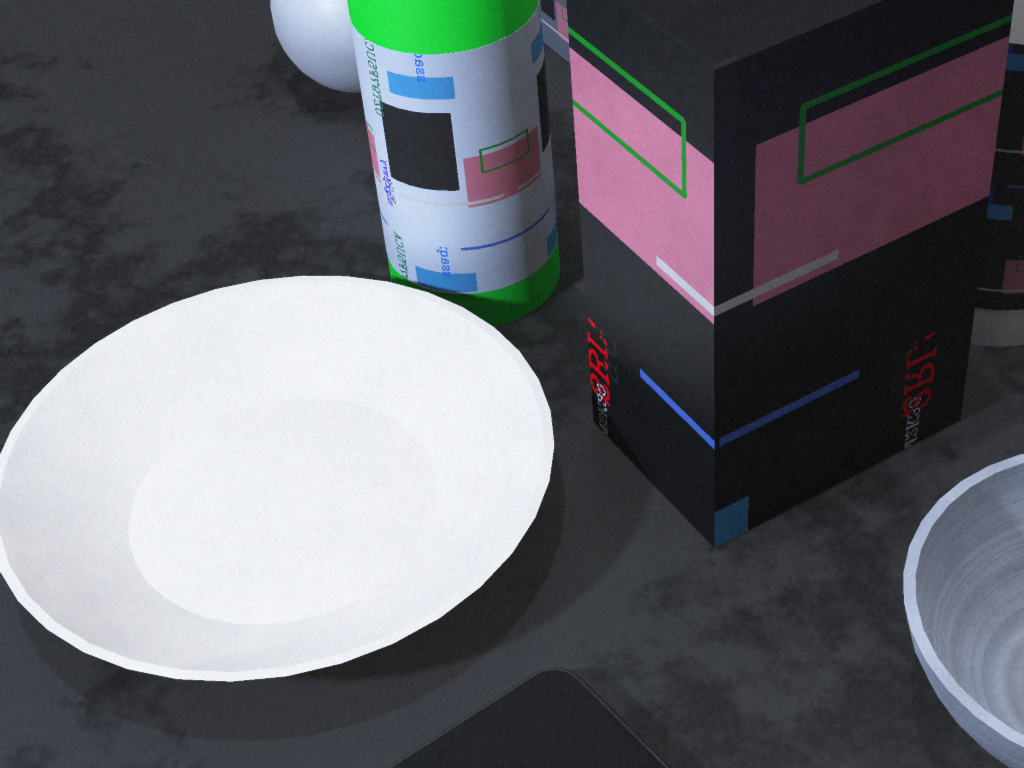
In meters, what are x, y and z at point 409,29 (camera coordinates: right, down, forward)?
(-0.029, -0.102, 0.515)

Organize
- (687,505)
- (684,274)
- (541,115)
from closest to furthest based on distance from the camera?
(684,274), (687,505), (541,115)

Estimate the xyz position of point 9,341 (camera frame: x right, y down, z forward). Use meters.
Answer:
(-0.169, -0.014, 0.604)

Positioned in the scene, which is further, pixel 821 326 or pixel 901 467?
pixel 901 467

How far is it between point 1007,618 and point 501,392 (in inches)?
6.29

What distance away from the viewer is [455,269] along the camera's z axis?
1.881ft

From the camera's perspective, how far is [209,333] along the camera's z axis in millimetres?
571

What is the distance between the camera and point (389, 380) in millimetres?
562

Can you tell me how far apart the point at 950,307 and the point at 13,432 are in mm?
276

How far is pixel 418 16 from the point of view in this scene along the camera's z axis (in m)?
0.511

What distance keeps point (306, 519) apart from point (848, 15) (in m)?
0.217

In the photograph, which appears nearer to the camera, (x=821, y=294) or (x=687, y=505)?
(x=821, y=294)

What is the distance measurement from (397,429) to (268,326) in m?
0.058

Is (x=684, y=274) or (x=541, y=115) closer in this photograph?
(x=684, y=274)

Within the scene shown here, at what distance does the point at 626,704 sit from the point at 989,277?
0.591 feet

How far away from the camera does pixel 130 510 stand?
0.535 meters

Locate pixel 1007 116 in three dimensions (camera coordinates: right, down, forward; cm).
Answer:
(14.0, -7.6, 50.7)

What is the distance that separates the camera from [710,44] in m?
0.409

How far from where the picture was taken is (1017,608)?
0.478 meters

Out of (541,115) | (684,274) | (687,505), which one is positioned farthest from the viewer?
(541,115)

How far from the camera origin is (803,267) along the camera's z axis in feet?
1.507

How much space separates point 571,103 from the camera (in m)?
0.683

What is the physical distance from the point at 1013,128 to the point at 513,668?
0.682 feet
